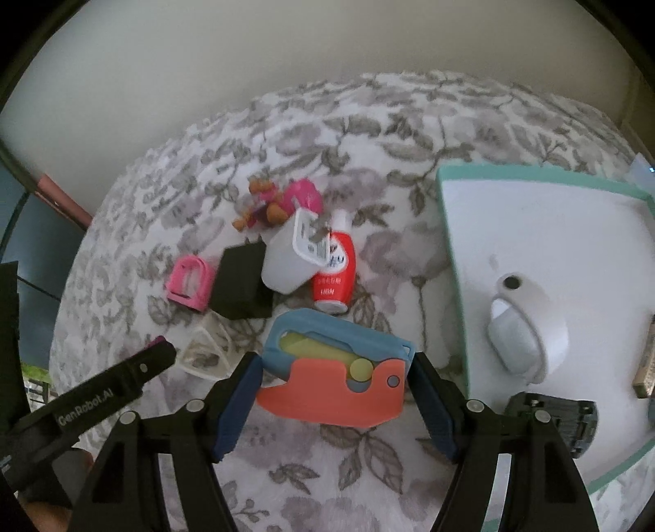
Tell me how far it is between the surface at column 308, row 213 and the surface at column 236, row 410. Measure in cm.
Around 12 cm

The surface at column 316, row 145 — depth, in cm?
Around 23 cm

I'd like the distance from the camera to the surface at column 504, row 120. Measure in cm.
Around 19 cm

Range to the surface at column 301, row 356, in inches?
Around 4 in

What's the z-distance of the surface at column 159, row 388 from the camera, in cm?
Around 18 cm

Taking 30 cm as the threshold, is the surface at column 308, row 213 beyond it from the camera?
No

